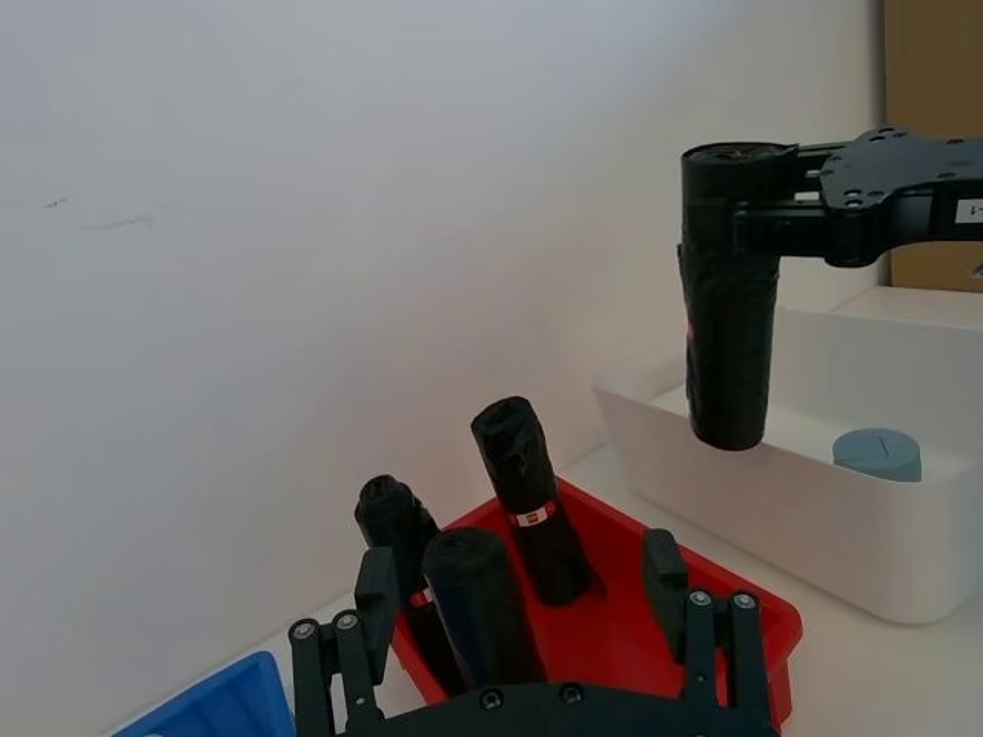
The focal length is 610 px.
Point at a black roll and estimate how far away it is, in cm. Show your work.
Position in the image: (469, 568)
Edges: (443, 625), (521, 596)
Size in the image = sqrt((521 - 443)^2 + (625 - 596)^2) = 83 px
True size: about 3.8 cm
Depth = focal length * true size / size in the image = 610 * 3.8 / 83 = 27.9 cm
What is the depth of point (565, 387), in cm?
61.3
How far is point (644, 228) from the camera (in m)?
0.629
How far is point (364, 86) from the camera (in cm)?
47.4
